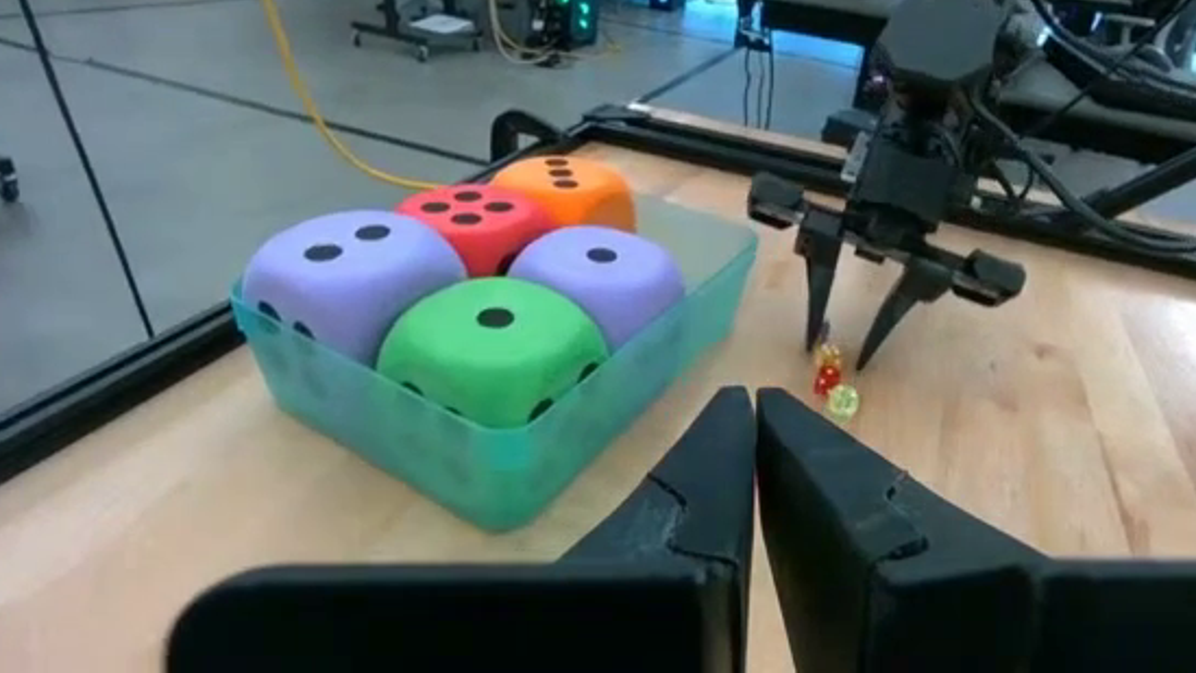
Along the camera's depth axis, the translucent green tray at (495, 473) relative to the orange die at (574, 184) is closer.
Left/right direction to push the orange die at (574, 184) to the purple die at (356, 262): left.
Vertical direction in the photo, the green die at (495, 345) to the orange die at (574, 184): up.
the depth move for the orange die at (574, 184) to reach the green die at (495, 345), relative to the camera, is closer
